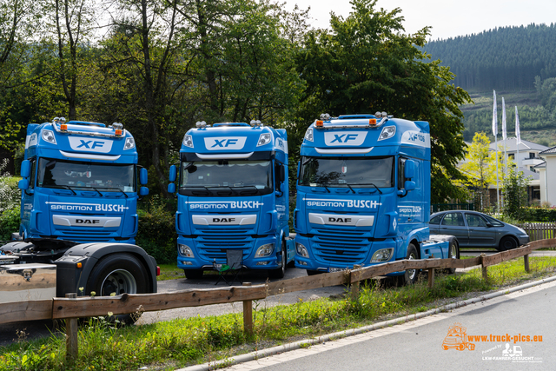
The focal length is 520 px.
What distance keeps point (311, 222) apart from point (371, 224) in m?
1.30

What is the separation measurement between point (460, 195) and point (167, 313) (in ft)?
73.3

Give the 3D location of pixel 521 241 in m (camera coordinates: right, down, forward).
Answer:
(8.94, 2.04, 19.25)

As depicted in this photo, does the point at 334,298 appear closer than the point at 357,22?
Yes

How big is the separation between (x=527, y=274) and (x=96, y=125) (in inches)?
452

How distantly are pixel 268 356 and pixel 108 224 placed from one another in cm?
694

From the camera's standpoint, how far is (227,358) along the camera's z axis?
19.2ft

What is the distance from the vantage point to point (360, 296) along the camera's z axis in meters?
8.45

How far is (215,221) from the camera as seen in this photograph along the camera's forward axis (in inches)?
461

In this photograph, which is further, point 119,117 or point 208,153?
point 119,117

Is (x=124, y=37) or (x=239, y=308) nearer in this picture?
(x=239, y=308)

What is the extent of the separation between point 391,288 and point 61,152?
786 centimetres

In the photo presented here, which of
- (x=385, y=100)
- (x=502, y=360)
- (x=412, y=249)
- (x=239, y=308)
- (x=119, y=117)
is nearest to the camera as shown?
(x=502, y=360)

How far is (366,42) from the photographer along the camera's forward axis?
27.7 meters

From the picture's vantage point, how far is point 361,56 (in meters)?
27.0

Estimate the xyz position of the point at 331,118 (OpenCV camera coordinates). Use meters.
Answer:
(1.22, -1.53, 11.99)

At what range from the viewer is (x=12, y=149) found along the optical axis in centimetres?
2652

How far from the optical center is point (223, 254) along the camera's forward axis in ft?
38.8

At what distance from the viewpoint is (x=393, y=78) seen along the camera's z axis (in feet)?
87.6

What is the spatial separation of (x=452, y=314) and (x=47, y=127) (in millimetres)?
9439

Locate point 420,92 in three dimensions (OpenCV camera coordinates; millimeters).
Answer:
(7180, -4699, 26531)

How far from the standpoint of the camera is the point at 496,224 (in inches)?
775

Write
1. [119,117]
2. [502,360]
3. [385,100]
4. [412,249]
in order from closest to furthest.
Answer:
[502,360] < [412,249] < [119,117] < [385,100]
